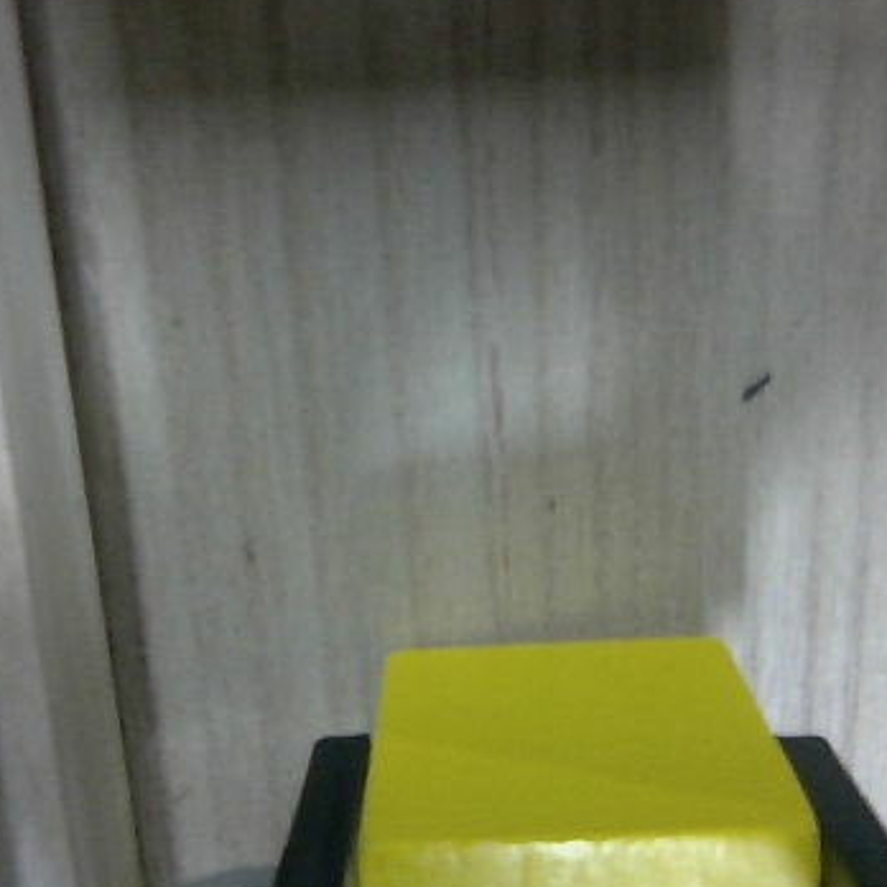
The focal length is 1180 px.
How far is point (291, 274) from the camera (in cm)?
15.4
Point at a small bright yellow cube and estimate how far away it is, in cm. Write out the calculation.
Location: (587, 816)
Edge pixels: (363, 811), (809, 811)
Apparent size = 809 - 363 = 446 px
Real size ≈ 4.8 cm
Distance = focal length · real size / apparent size = 1180 · 4.8 / 446 = 12.7 cm
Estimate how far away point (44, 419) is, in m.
0.133
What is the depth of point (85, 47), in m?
0.142
